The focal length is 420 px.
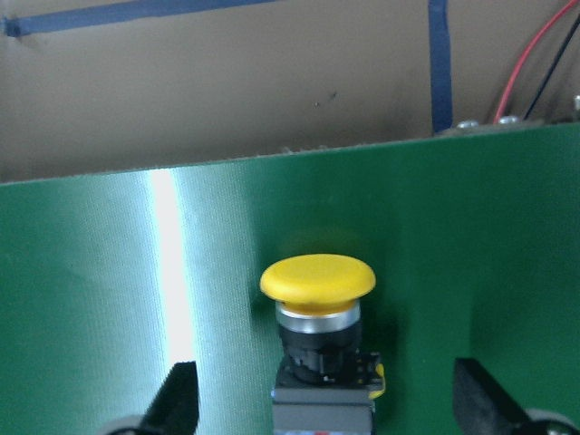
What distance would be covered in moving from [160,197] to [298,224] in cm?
5.7

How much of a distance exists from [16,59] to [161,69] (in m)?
0.090

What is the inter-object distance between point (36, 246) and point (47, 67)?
122 millimetres

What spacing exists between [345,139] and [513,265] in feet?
0.350

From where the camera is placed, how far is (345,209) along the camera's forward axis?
16.2 cm

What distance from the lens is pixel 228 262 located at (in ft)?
0.560

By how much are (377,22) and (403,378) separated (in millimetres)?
172

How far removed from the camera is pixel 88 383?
185 millimetres

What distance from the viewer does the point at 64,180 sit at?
0.577 ft

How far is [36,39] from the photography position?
0.243 m

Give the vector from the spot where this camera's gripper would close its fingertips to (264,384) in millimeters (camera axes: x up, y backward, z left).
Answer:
(-12, -14, 23)

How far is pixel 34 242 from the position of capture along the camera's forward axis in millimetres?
181

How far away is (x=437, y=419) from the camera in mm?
167

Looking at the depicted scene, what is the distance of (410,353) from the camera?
16.6 cm

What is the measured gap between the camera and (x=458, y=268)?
0.159 metres

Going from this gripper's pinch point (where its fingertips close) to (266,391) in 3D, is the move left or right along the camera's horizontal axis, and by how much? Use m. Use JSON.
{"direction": "left", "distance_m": 0.022}

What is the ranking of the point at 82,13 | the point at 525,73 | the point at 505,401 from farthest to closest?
the point at 82,13
the point at 525,73
the point at 505,401

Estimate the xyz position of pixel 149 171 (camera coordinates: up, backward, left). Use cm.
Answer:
(1.8, -17.0, 5.7)

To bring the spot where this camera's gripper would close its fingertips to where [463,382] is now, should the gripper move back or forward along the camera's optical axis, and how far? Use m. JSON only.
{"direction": "back", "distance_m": 0.024}

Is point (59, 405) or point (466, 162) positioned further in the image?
point (59, 405)

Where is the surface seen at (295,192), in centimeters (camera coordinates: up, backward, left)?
(1.0, -16.4, -0.2)

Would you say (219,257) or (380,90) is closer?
(219,257)

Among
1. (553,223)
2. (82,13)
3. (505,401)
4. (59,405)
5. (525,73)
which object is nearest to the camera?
(505,401)

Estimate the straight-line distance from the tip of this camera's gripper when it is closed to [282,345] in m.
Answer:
0.020

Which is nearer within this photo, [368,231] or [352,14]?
[368,231]

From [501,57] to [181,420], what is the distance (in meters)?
0.216

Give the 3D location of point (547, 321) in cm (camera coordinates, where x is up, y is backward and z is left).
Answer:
(-3.9, -15.7, -9.6)
